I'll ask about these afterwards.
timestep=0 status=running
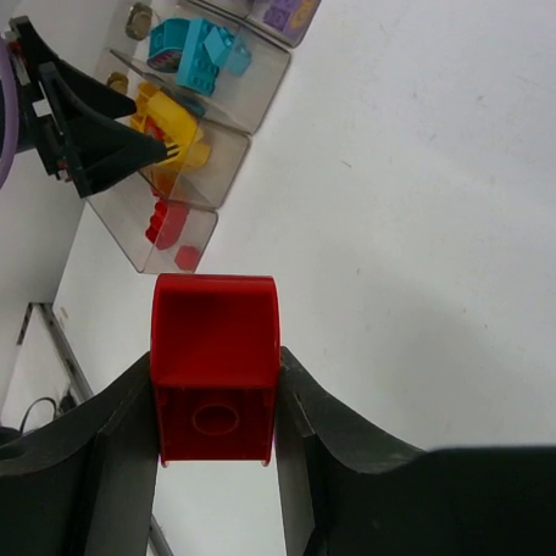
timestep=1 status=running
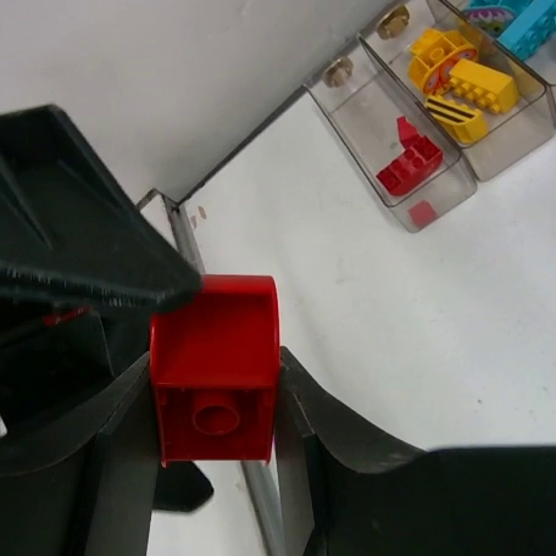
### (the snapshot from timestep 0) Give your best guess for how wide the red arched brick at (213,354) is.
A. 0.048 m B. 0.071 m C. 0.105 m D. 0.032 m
D

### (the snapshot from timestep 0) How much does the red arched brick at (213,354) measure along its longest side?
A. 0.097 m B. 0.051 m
B

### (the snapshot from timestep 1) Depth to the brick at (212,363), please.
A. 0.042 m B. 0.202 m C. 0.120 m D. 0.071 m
C

